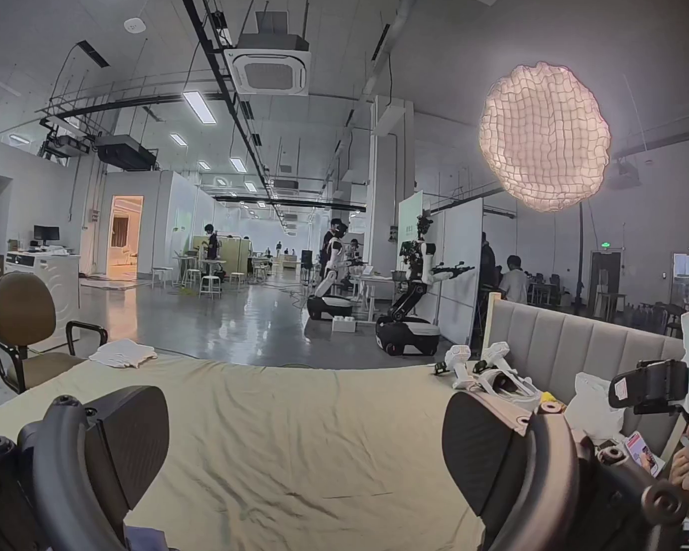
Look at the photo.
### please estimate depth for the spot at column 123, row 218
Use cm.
~586.8 centimeters.

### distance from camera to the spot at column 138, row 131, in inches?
~206.2 inches.

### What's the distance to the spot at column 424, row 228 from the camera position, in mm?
~3128 millimeters.

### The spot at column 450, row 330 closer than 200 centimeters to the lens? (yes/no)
No.

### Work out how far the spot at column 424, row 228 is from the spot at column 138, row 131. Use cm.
~712.4 centimeters.

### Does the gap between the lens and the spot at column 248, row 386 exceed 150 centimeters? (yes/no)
No.

